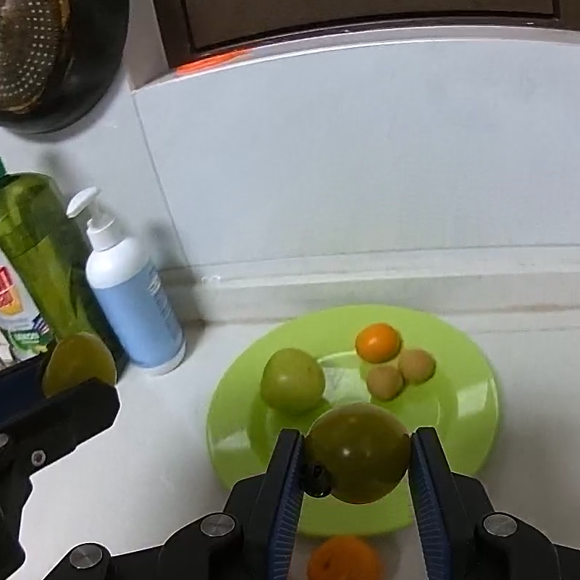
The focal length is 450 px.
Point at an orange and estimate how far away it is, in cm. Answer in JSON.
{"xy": [343, 569], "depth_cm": 21.6}
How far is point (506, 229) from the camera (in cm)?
37.7
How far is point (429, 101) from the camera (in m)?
0.31
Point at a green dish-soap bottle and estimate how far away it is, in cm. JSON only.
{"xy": [25, 255], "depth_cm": 29.1}
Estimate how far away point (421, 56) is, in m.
0.29
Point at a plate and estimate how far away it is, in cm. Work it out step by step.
Position in the image: (456, 402)
Edges: (211, 400), (496, 385)
Size in the image = √((496 − 211)² + (400 − 385)²) = 285 px
Real size ≈ 22.5 cm
Distance from the camera = focal length × real size ÷ size in the image = 450 × 22.5 ÷ 285 = 35.5 cm
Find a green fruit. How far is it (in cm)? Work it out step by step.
Position in the image: (291, 379)
Edges: (284, 412), (302, 351)
Size in the image = √((302 − 284)² + (412 − 351)²) = 64 px
Real size ≈ 4.8 cm
Distance from the camera = focal length × real size ÷ size in the image = 450 × 4.8 ÷ 64 = 33.8 cm
